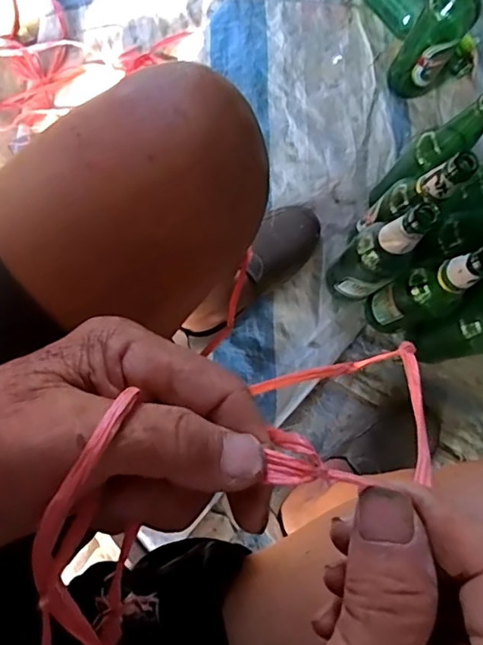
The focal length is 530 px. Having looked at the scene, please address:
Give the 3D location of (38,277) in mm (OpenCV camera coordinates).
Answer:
(-91, -20, 231)

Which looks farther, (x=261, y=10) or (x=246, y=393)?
(x=261, y=10)

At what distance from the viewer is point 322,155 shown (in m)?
0.834

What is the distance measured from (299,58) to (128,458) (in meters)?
0.847

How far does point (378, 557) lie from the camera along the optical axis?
16.3 centimetres

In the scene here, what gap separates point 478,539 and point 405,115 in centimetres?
84.6

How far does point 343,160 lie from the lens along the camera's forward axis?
2.748ft

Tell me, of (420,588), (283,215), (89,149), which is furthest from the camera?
(283,215)

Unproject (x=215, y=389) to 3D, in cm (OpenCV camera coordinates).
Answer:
(-0.9, 2.4, 18.5)

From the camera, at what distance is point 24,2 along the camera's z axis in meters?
0.857

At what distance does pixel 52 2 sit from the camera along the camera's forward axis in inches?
33.91

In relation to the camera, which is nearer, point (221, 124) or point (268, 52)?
point (221, 124)

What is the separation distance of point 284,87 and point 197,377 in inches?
30.44

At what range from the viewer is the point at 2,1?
0.852 metres

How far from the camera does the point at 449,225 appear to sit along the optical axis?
2.117 feet

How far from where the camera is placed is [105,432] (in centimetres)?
15.0

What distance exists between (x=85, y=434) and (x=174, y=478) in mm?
33

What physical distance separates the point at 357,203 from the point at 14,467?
0.749 m

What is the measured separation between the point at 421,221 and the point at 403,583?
1.437ft

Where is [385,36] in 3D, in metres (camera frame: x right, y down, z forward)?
(0.238, -0.476, 0.900)

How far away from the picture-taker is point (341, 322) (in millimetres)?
786

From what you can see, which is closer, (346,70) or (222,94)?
(222,94)

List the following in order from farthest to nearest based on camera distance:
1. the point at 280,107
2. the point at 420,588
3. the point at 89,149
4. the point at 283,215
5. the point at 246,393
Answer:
1. the point at 280,107
2. the point at 283,215
3. the point at 89,149
4. the point at 246,393
5. the point at 420,588
